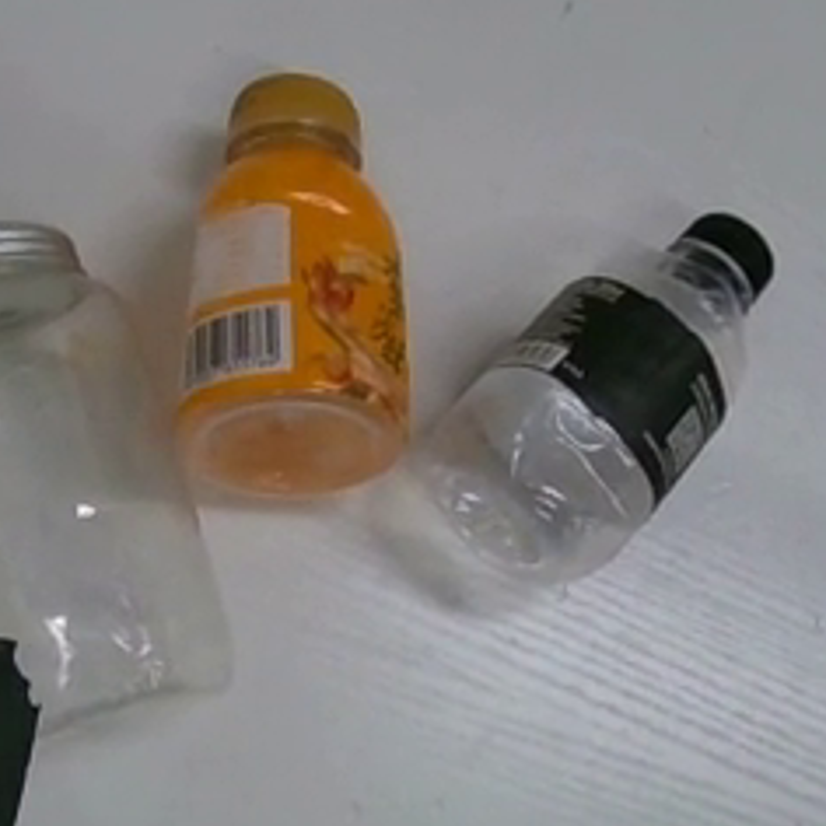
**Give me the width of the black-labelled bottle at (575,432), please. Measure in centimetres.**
6.0 centimetres

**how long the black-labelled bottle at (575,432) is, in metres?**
0.140 metres

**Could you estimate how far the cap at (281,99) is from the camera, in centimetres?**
39.9 centimetres

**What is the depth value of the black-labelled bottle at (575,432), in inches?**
14.8 inches

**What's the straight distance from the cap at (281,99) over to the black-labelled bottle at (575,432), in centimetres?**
13.2 centimetres

